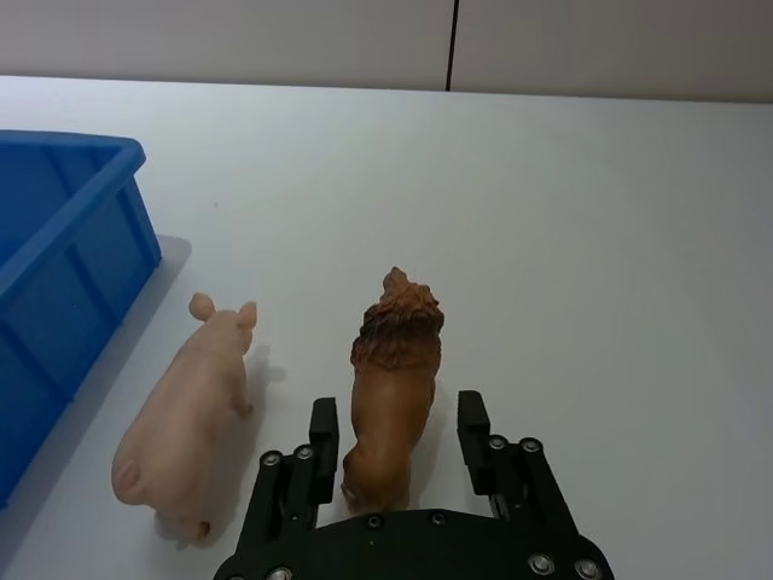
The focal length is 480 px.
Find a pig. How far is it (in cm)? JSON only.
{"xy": [164, 453], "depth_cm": 14.9}
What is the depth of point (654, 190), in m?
0.363
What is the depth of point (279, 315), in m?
0.263
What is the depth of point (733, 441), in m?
0.212
